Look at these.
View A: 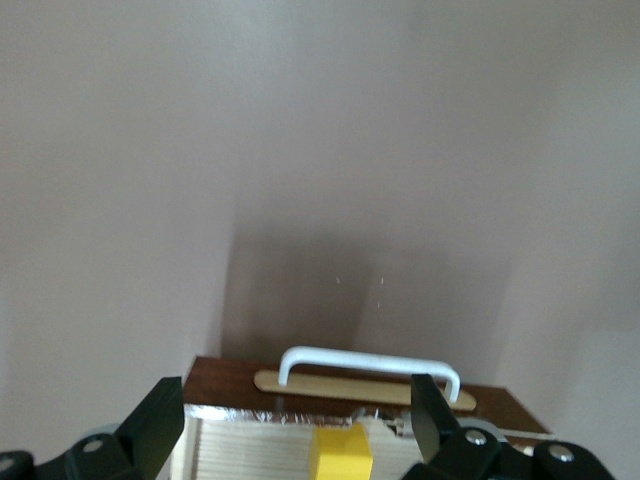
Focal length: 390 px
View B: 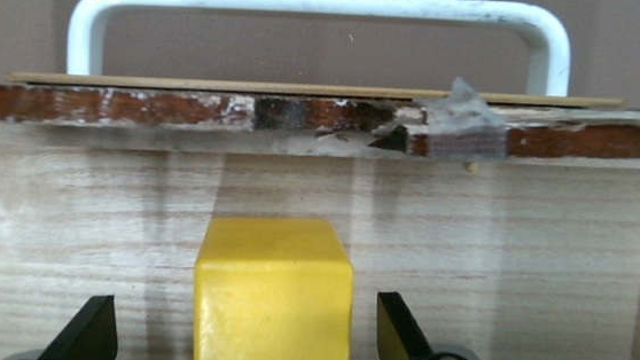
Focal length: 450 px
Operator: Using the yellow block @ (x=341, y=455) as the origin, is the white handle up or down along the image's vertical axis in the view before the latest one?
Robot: up
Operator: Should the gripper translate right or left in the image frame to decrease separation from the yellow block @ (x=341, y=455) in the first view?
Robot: right
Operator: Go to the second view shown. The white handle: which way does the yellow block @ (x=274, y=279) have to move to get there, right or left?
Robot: right
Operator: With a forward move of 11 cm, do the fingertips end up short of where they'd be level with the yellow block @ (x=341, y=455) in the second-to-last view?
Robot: yes
